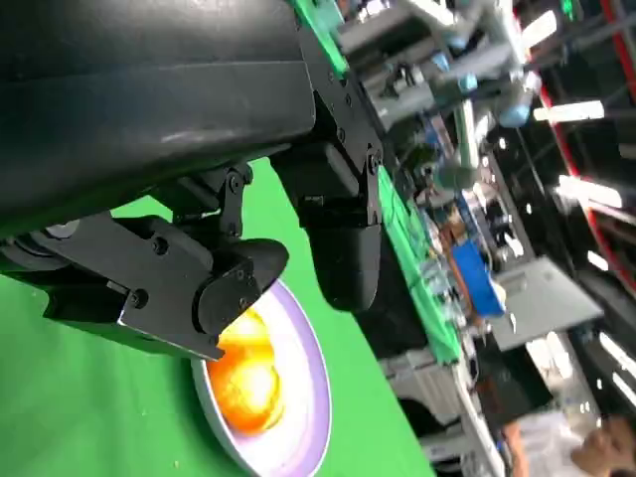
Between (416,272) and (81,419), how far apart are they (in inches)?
39.70

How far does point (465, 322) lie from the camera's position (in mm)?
1230

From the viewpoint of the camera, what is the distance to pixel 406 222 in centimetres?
132.3

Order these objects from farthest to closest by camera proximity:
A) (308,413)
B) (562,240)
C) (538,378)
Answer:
(562,240)
(538,378)
(308,413)

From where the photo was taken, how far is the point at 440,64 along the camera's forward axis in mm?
1675

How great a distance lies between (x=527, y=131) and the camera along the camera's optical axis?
16.819 ft

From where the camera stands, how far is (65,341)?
213mm

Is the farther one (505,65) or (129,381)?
(505,65)

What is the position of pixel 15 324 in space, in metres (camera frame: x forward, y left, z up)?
(0.194, 0.155, -0.043)

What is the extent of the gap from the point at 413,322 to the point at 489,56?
4.023 feet

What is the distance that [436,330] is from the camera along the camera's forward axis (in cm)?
114.5

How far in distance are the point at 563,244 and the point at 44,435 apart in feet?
19.967

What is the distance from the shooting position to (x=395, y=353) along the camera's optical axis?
1216 mm

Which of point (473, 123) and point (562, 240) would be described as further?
point (562, 240)

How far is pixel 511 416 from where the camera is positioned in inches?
53.72

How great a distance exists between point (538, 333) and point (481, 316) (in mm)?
292

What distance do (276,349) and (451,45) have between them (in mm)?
1774

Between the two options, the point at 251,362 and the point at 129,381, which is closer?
the point at 129,381

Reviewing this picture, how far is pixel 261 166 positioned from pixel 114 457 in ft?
1.558

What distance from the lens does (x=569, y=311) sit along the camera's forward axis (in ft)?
4.449

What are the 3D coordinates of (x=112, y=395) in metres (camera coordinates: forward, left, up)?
(0.224, 0.122, -0.090)

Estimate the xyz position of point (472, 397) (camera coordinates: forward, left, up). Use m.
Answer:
(1.383, -0.530, -0.564)

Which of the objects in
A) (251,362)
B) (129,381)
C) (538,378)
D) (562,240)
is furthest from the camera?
(562,240)
